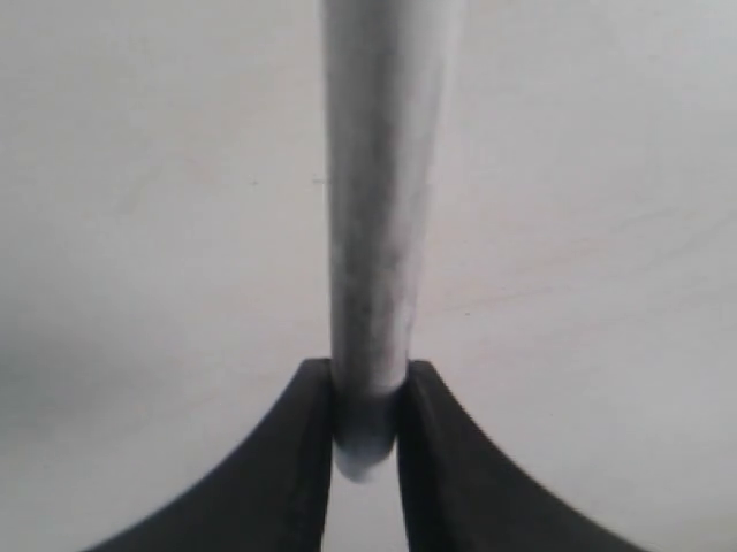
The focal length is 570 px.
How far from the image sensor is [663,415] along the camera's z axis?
0.721 ft

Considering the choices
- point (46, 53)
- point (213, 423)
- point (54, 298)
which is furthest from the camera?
point (213, 423)

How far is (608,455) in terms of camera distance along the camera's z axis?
0.734ft

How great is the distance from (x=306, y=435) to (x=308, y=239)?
8.0cm

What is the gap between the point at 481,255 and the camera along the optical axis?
0.564 feet

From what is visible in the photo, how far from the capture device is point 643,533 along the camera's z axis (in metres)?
0.25

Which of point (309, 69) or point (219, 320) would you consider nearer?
point (309, 69)

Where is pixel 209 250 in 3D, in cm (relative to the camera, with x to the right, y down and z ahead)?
(-4.3, 0.0, 15.4)

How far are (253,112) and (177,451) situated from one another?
0.362 feet

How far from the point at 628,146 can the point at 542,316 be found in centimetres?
5.9

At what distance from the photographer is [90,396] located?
16.6cm

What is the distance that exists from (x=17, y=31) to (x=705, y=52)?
0.17 meters

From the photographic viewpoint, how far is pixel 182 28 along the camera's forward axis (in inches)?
5.17

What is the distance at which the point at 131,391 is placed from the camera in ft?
0.55

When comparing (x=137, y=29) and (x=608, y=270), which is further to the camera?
(x=608, y=270)

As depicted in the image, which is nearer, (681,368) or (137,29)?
(137,29)

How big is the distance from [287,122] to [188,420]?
0.10 meters

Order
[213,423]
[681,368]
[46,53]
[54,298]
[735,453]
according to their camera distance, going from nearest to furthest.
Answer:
[46,53] < [54,298] < [213,423] < [681,368] < [735,453]

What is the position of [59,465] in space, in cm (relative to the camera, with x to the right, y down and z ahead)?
(-9.3, 6.5, 17.4)

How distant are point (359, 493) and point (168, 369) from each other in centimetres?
8.5

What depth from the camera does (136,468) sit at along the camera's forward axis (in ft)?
0.59

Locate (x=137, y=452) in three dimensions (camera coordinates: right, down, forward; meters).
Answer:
(-0.071, 0.063, 0.178)

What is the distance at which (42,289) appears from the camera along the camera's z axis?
0.491 ft
